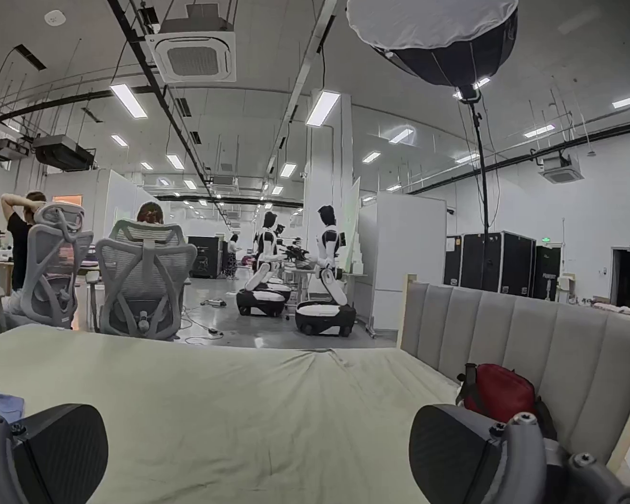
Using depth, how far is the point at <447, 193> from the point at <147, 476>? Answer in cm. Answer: 896 centimeters.
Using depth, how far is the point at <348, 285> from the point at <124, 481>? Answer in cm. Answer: 372 centimeters.
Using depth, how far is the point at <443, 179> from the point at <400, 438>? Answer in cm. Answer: 880 centimeters.
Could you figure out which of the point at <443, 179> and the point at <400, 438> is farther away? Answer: The point at <443, 179>.
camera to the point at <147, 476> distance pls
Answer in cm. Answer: 31 centimeters.
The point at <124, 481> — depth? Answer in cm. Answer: 27 centimeters.
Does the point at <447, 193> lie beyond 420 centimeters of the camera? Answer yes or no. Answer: Yes.
